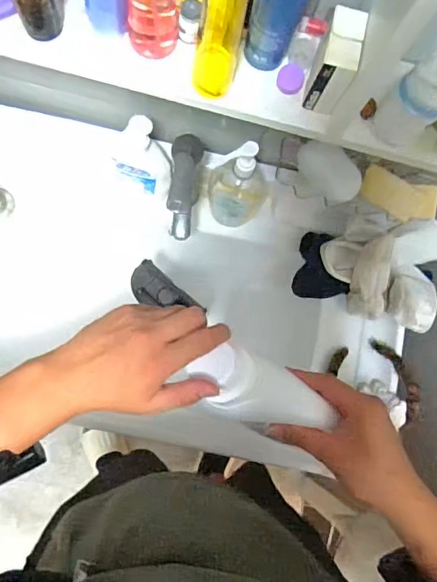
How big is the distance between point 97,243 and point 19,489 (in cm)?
95.6

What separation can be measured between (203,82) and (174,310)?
0.709 feet

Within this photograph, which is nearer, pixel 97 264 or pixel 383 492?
pixel 383 492

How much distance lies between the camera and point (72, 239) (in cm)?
82.2

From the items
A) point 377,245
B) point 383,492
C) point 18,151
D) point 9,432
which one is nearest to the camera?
point 9,432

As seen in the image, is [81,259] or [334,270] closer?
[334,270]

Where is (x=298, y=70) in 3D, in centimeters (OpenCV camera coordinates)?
(7.7, -21.2, 44.2)

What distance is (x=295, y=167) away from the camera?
0.664m

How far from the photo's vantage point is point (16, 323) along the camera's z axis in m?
0.793

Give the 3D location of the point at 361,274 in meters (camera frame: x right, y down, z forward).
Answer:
(0.226, -0.025, 0.721)

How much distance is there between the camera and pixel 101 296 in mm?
856

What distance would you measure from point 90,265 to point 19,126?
0.262 meters

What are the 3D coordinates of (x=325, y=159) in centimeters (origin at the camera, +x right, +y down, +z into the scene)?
(15.4, -18.9, 66.0)

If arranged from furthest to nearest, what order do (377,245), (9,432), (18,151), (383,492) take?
1. (18,151)
2. (377,245)
3. (383,492)
4. (9,432)

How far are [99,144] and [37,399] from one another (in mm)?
575

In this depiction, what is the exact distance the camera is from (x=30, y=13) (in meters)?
0.399

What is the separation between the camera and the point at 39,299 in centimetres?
81.1

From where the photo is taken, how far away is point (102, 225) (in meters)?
0.836

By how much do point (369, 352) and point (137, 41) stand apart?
22.92 inches

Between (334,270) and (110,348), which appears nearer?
(110,348)

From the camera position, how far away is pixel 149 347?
1.216ft

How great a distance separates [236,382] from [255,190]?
0.359 metres

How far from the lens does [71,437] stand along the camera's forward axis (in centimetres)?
137.3
